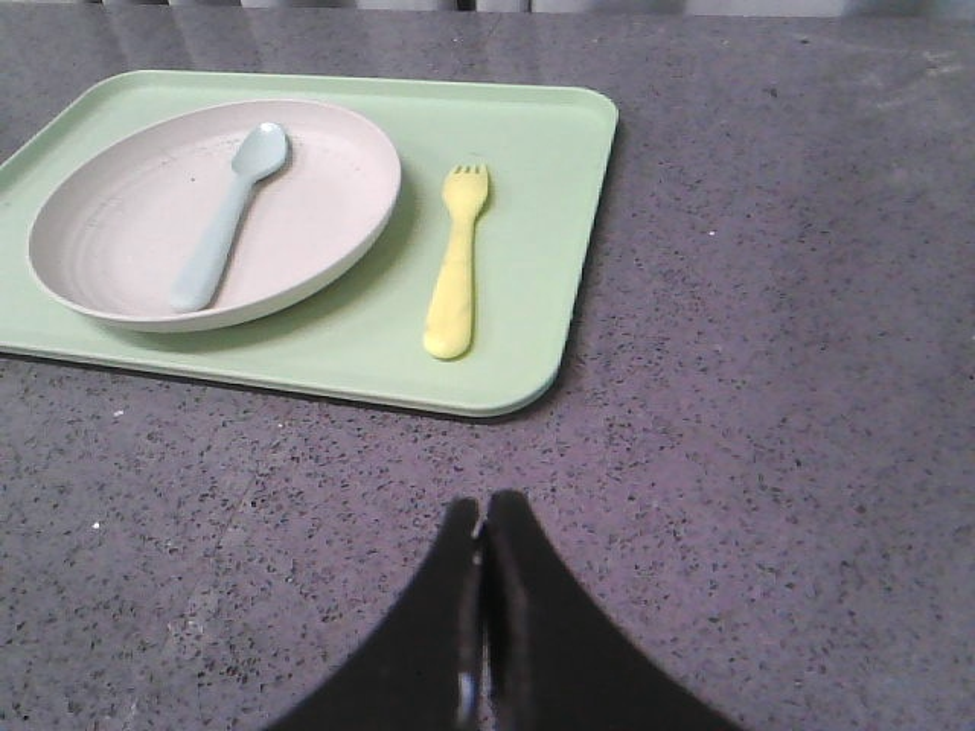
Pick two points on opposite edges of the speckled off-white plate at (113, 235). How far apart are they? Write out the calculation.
Actual span ≈ 19.1 cm
Opposite edges: (35, 278), (396, 157)
Span in the image = √((396 - 35)² + (278 - 157)²) = 381 px
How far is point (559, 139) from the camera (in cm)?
46.4
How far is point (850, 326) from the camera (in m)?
0.34
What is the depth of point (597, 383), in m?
0.33
